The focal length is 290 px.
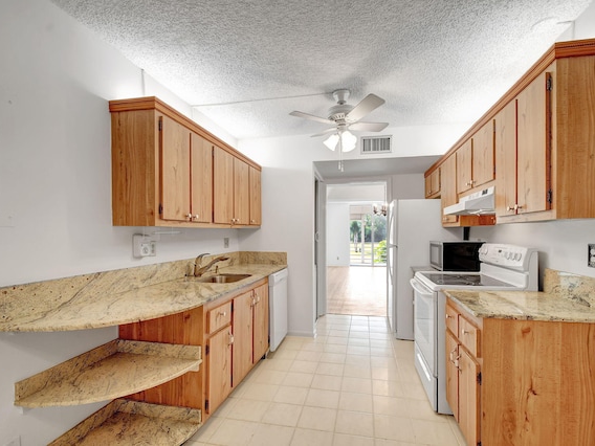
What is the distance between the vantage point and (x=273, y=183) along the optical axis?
12.5ft

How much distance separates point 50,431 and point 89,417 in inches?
9.2

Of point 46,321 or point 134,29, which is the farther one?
point 134,29

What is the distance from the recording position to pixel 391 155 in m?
3.50

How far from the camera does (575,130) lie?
1.38 m

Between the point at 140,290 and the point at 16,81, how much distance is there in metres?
1.38

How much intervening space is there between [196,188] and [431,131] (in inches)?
110

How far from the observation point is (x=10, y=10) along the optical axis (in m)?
1.44

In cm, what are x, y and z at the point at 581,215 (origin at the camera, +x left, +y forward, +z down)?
(-140, 137, -4)

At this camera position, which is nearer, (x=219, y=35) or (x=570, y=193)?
(x=570, y=193)

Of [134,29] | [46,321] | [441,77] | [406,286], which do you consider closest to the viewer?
[46,321]

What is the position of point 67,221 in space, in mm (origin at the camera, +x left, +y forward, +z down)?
(1326, 1680, -10)

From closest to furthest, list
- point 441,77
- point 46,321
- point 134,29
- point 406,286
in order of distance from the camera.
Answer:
point 46,321 < point 134,29 < point 441,77 < point 406,286

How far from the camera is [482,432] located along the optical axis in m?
1.52

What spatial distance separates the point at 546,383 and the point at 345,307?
367 centimetres

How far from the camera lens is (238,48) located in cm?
200

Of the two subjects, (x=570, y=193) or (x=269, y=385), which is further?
(x=269, y=385)

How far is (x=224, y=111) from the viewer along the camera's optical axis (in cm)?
306

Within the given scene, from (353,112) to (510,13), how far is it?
1.11m

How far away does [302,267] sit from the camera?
371 centimetres

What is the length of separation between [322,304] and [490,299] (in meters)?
3.02

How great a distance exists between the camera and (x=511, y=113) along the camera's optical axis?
180 cm

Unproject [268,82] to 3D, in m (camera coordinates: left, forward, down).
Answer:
(0.24, 2.46, -1.21)
